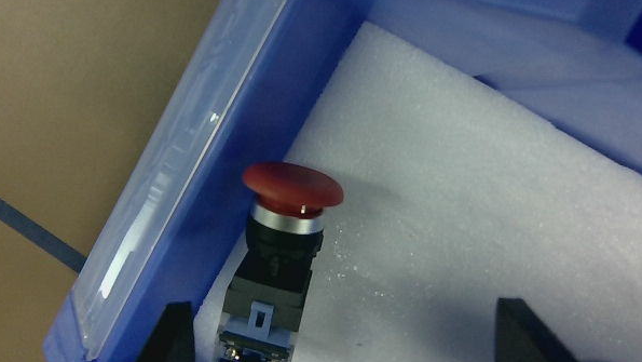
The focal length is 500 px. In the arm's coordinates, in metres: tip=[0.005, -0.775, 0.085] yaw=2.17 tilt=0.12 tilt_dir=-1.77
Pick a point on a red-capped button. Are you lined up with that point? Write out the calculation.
Red-capped button: pixel (292, 190)
Spot straight below the gripper: (342, 264)
Error right in the image: about -0.016 m
Error up in the image: about 0.037 m
Image right, in the arm's axes = (cos(yaw), sin(yaw)) = (cos(2.17), sin(2.17)) = (-0.564, 0.826)
Image up, in the arm's axes = (-sin(yaw), cos(yaw)) = (-0.826, -0.564)
Move = error right * image right + error up * image up = -0.016 * (-0.564, 0.826) + 0.037 * (-0.826, -0.564) = (-0.022, -0.034) m
New position = tip + move = (0.005, -0.775) + (-0.022, -0.034) = (-0.017, -0.809) m
Distance to move = sqrt((-0.022)^2 + (-0.034)^2) = 0.040 m
Lined up (within 0.02 m)? 0.040 >= 0.02, so no
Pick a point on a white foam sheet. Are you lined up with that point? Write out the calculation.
White foam sheet: pixel (475, 204)
Spot straight below the gripper: (342, 264)
Error right in the image: about 0.056 m
Error up in the image: about 0.025 m
Image right, in the arm's axes = (cos(yaw), sin(yaw)) = (cos(2.17), sin(2.17)) = (-0.564, 0.826)
Image up, in the arm's axes = (-sin(yaw), cos(yaw)) = (-0.826, -0.564)
Move = error right * image right + error up * image up = 0.056 * (-0.564, 0.826) + 0.025 * (-0.826, -0.564) = (-0.052, 0.032) m
New position = tip + move = (0.005, -0.775) + (-0.052, 0.032) = (-0.047, -0.743) m
Distance to move = sqrt((-0.052)^2 + 0.032^2) = 0.061 m
Lined up (within 0.02 m)? 0.061 >= 0.02, so no
